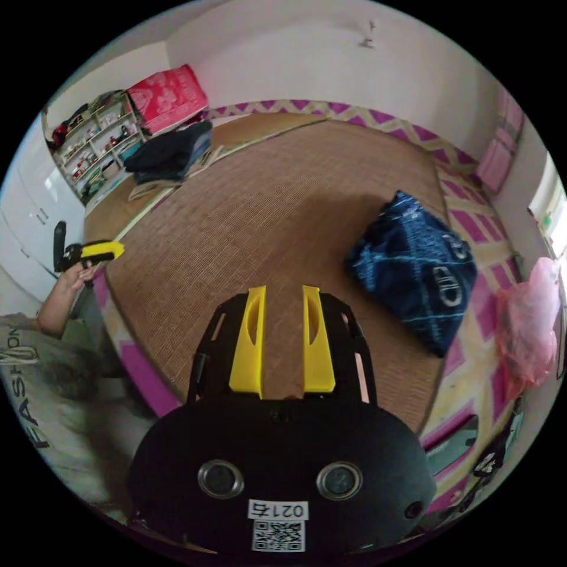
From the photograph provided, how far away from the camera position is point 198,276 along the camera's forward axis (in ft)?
0.968

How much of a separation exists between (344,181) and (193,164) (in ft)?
1.796

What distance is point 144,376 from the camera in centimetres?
21.6

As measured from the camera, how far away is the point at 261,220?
350 millimetres

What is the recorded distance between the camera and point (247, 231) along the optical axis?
33.5 cm

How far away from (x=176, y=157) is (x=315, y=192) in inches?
18.21

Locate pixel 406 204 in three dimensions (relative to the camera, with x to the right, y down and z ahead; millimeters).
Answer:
(253, -174, 265)

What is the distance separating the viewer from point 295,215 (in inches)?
13.88

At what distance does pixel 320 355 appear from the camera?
2.78 inches

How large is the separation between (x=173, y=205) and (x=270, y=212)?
0.329 meters

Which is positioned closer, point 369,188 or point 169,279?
point 169,279

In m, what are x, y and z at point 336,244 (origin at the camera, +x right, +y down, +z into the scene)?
(0.104, -0.086, 0.311)

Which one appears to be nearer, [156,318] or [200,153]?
[156,318]

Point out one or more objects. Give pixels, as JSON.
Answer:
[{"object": "blue long sleeve", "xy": [416, 277]}]

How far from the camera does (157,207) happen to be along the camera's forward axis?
431 millimetres

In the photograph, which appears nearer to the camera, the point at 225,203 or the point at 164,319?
the point at 164,319

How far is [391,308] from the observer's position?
9.01 inches

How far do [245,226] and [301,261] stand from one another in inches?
5.95
